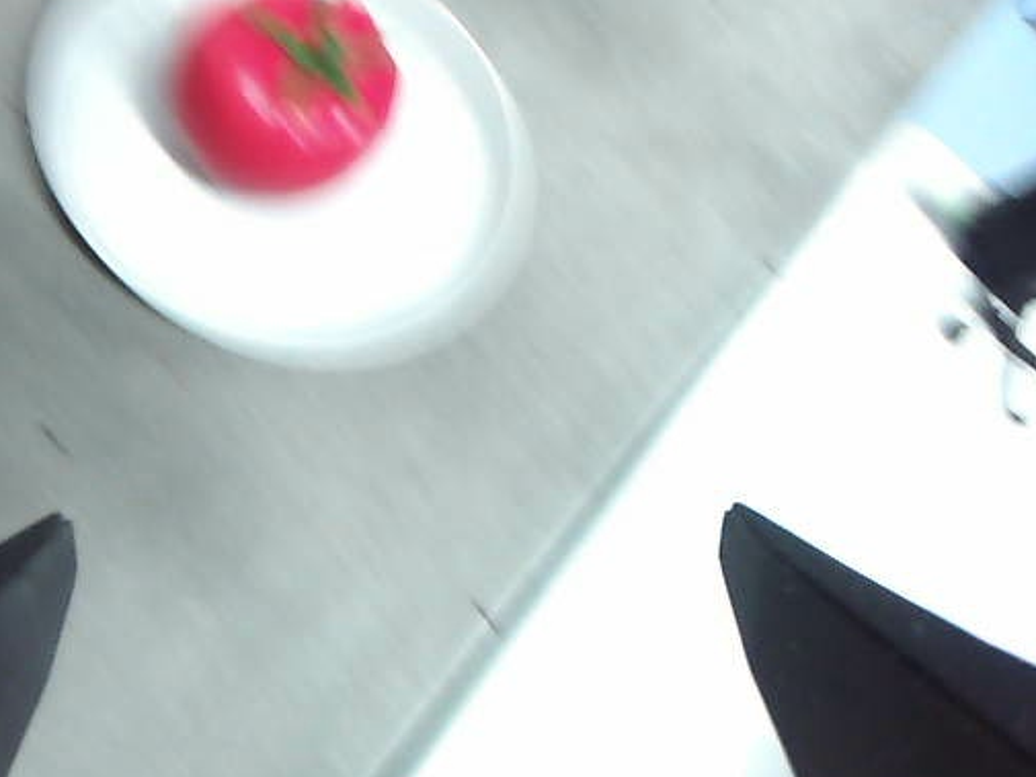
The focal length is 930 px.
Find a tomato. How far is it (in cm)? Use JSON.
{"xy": [288, 83], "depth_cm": 30.3}
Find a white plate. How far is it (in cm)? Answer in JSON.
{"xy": [351, 273], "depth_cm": 35.4}
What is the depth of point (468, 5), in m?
0.429
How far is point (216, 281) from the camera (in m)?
0.333
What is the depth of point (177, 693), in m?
0.285
